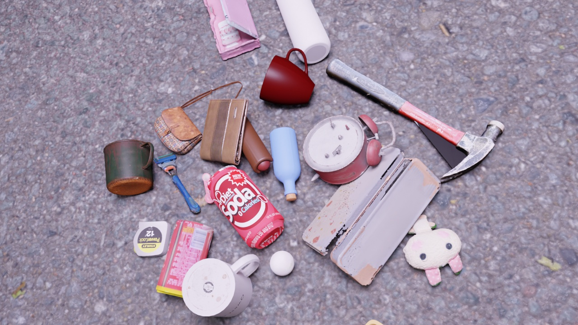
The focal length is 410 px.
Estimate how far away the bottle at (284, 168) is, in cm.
73.7
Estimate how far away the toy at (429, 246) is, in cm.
64.5
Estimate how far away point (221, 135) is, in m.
0.751
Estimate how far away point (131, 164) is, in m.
0.729
